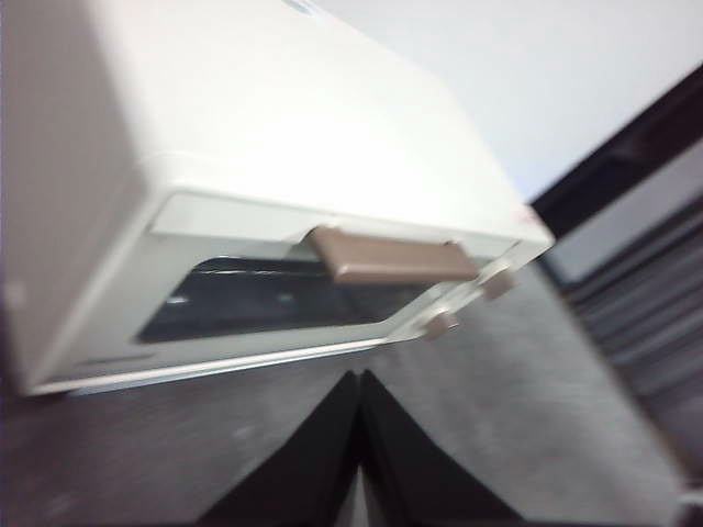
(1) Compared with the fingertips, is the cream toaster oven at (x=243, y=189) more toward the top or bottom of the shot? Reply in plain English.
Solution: The cream toaster oven at (x=243, y=189) is nearer the top of the shot than the fingertips.
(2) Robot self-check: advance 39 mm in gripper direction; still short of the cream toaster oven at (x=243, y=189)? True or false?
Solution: True.
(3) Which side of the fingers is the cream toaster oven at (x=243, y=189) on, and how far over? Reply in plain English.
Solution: The lateral shift required before the jaws line up with the cream toaster oven at (x=243, y=189) is 0.046 m left.
